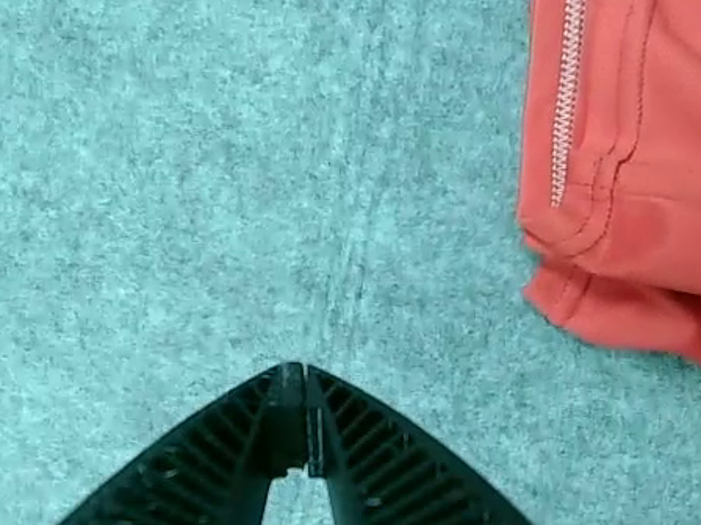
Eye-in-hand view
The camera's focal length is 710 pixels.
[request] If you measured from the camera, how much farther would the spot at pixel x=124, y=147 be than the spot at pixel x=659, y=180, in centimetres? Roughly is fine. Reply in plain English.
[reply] Around 5 cm, I think.
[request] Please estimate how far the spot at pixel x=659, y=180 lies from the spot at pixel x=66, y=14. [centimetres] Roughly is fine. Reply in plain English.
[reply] I'd say 23 cm.
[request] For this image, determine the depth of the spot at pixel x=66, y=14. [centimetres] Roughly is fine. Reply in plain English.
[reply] 28 cm, roughly.
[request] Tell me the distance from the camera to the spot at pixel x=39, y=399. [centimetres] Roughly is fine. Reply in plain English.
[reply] That's 28 cm.
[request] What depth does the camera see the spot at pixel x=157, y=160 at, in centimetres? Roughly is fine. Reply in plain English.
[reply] The depth is 27 cm.
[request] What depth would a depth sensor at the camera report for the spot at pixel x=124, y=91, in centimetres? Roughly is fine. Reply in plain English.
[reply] Estimated at 27 cm.
